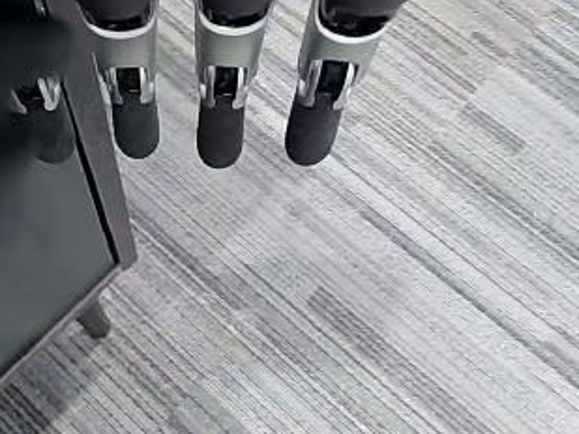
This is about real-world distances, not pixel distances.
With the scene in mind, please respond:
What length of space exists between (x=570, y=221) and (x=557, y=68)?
211 mm

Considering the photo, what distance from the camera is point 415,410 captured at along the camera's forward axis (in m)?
0.625

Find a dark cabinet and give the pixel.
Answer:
(57, 264)

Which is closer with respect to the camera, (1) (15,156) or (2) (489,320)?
(1) (15,156)

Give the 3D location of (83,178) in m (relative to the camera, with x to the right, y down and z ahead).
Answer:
(-0.107, -0.021, 0.301)

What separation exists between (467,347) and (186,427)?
31.0 centimetres

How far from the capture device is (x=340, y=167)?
0.738 metres

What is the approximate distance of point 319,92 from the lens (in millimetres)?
133

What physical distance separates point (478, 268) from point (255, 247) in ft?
0.807

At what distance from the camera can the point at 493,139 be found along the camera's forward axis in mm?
785

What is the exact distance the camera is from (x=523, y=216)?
0.745m

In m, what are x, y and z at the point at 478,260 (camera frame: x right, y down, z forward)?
(0.205, 0.052, 0.712)

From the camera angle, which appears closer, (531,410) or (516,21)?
(531,410)

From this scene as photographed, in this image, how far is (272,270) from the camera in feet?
2.190

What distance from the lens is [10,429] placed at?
54.5 cm

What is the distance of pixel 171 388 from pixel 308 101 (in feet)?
1.684

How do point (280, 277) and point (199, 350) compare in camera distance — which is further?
point (280, 277)

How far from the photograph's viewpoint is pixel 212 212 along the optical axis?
0.688 metres
